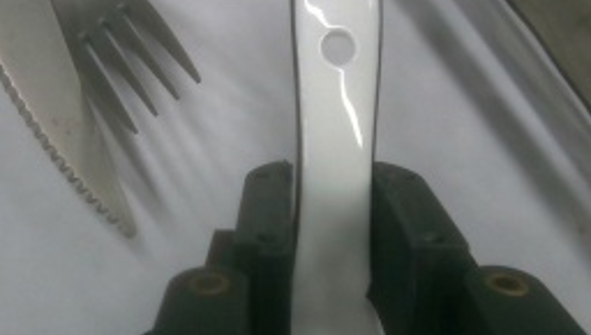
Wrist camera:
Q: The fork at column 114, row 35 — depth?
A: 0.12 m
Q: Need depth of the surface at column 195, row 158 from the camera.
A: 0.12 m
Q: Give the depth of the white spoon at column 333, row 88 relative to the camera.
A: 0.09 m
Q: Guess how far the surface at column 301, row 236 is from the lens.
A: 0.09 m
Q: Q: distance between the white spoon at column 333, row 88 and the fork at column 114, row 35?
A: 0.06 m
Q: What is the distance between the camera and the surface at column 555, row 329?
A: 0.06 m
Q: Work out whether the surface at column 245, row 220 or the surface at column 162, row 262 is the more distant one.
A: The surface at column 162, row 262
